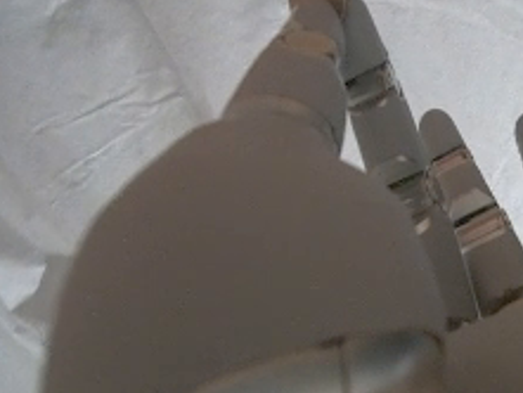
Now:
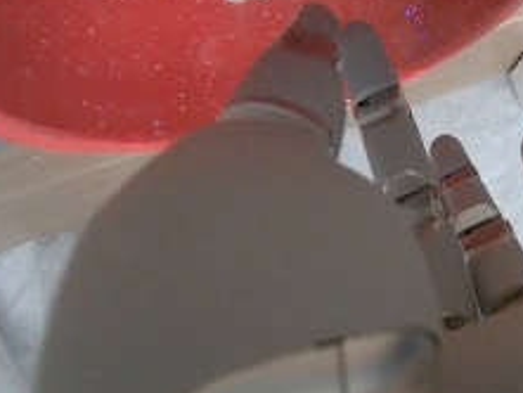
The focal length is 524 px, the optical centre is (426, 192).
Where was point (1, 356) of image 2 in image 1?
out of view
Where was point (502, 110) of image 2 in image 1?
out of view
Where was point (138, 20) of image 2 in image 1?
out of view
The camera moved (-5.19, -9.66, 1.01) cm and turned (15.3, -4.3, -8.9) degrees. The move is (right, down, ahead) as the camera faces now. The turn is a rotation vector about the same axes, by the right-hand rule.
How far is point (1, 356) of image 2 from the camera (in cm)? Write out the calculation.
In image 1: out of view, so can't triangulate
Depth ≈ 52.6 cm
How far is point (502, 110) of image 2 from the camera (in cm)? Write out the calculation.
In image 1: out of view, so can't triangulate
Depth ≈ 58.7 cm
